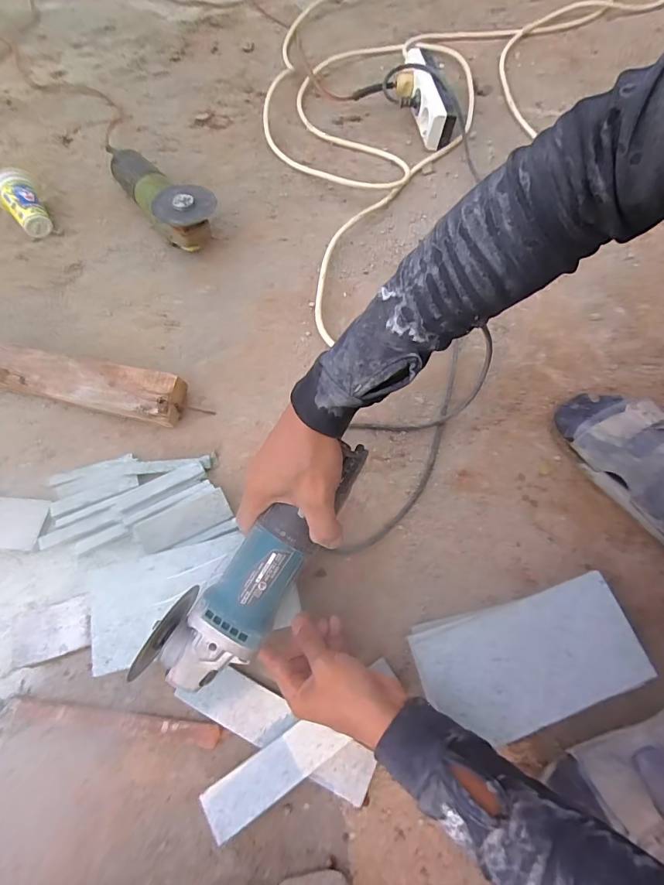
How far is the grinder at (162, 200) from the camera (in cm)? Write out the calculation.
Endpoints: (107, 149), (216, 208)
True span ≈ 19.5 cm
Apparent span = √((216 - 107)² + (208 - 149)²) = 124 px
Focal length ≈ 440 px
Depth = focal length × true span / apparent span = 440 × 19.5 / 124 = 69.2 cm
